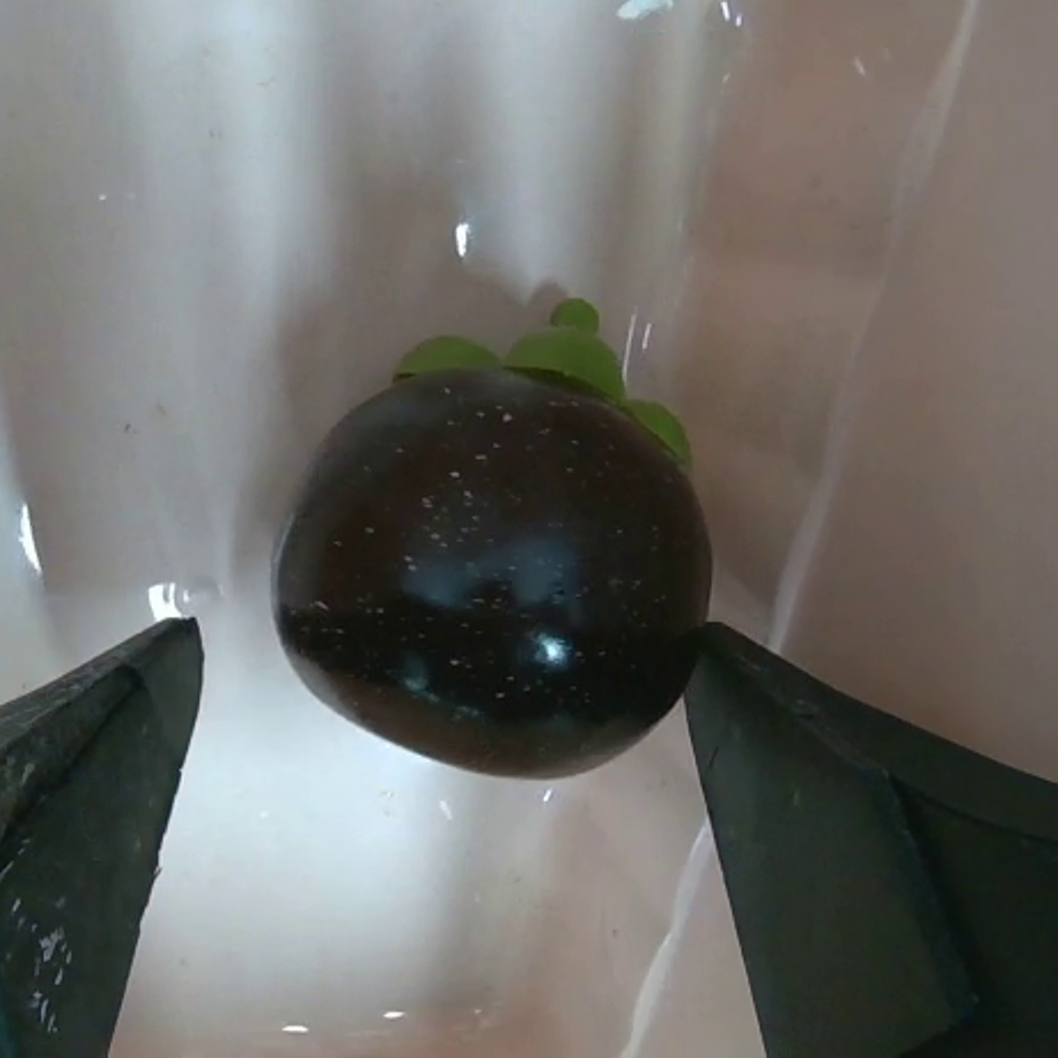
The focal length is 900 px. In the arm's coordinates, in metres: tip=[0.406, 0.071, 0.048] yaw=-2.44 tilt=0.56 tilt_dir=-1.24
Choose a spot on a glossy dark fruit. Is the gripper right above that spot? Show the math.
Glossy dark fruit: pixel (494, 563)
Spot straight below the gripper: (443, 636)
Error right in the picture ≈ 0.002 m
Error up in the picture ≈ 0.022 m
Picture right, in the arm's axes = (cos(yaw), sin(yaw)) = (cos(-2.44), sin(-2.44)) = (-0.764, -0.645)
Picture up, in the arm's axes = (-sin(yaw), cos(yaw)) = (0.645, -0.764)
Move = error right × picture right + error up × picture up = 0.002 × (-0.764, -0.645) + 0.022 × (0.645, -0.764) = (0.013, -0.018) m
Goal = tip + move = (0.406, 0.071) + (0.013, -0.018) = (0.419, 0.053) m
Length of the move = √(0.013² + (-0.018)²) = 0.022 m
Lined up (within 0.02 m)? 0.022 ≥ 0.02, so no
